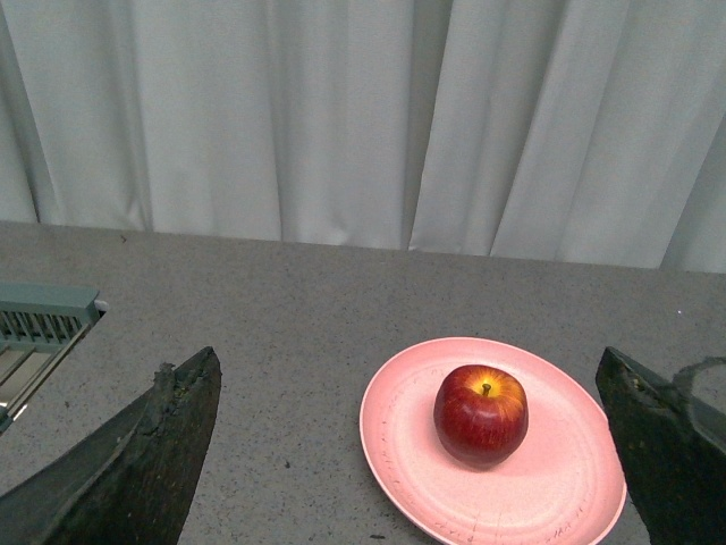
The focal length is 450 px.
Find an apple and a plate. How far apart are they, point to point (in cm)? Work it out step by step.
Apple: pixel (480, 405), depth ~ 35.7 cm
Plate: pixel (558, 491), depth ~ 37.1 cm
Gap across the image ~ 10.2 cm
Depth gap = 37.1 - 35.7 = 1.4 cm
Total distance = sqrt(gap across the image**2 + depth gap**2) = sqrt(10.2**2 + 1.4**2) = 10.3 cm
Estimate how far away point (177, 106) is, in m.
0.613
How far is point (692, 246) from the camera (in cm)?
68.8
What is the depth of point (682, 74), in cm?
55.0
